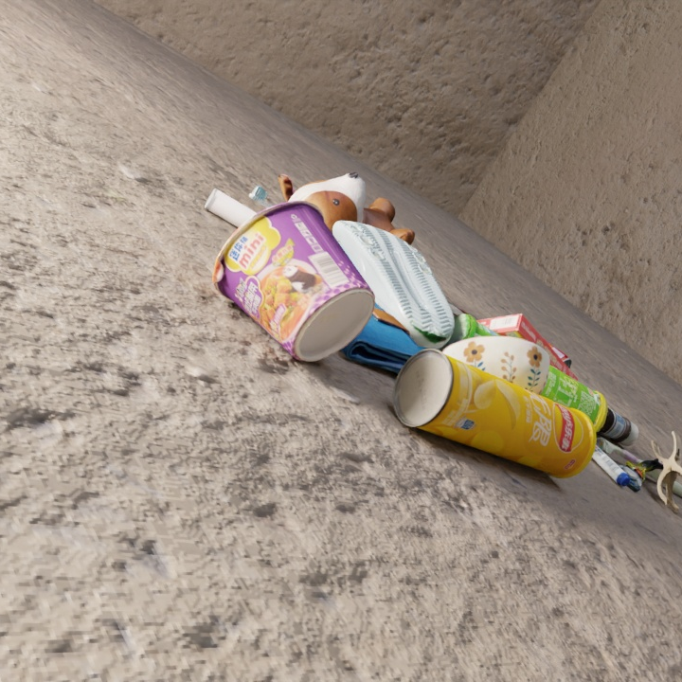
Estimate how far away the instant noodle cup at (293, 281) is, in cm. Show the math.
Opposite edges: (240, 224), (354, 339)
True size across the view ~ 13.5 cm
Size in pixels = sqrt((354 - 240)**2 + (339 - 224)**2) = 162 px
Focal length ~ 870 px
Depth = focal length * true size / size in pixels = 870 * 13.5 / 162 = 72.5 cm
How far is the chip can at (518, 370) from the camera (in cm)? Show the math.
Opposite edges: (455, 329), (607, 407)
True size across the view ~ 20.2 cm
Size in pixels = sqrt((607 - 455)**2 + (407 - 329)**2) = 171 px
Depth = focal length * true size / size in pixels = 870 * 20.2 / 171 = 102.8 cm
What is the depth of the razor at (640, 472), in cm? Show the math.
Opposite edges: (622, 467), (662, 467)
True size across the view ~ 5.2 cm
Size in pixels = 662 - 622 = 40 px
Depth = focal length * true size / size in pixels = 870 * 5.2 / 40 = 113.1 cm
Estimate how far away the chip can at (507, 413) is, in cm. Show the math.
Opposite edges: (395, 379), (594, 447)
True size across the view ~ 19.3 cm
Size in pixels = sqrt((594 - 395)**2 + (447 - 379)**2) = 210 px
Depth = focal length * true size / size in pixels = 870 * 19.3 / 210 = 80.0 cm
